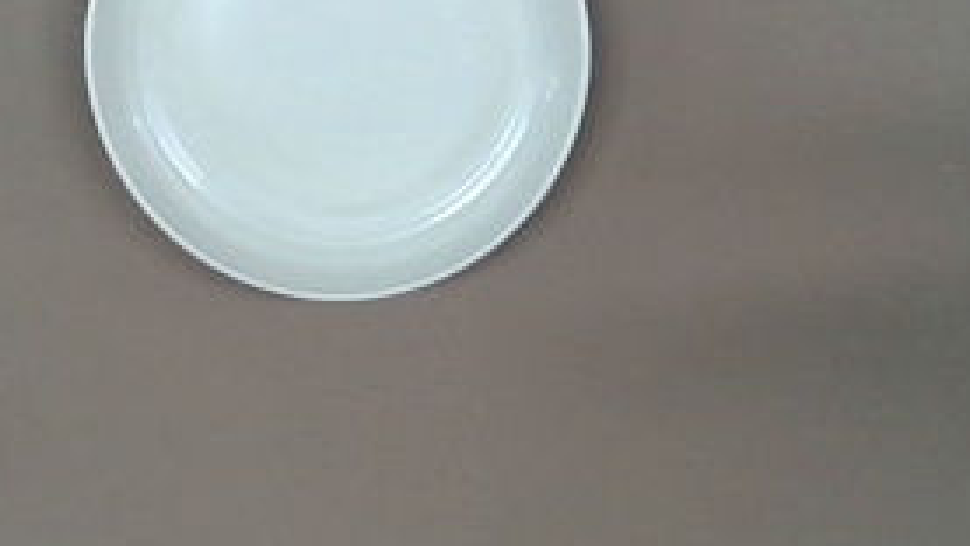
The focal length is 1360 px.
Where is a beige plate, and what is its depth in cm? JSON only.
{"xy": [337, 50], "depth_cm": 55.4}
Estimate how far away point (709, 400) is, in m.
0.584
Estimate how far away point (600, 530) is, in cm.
59.7
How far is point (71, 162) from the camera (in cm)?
57.0
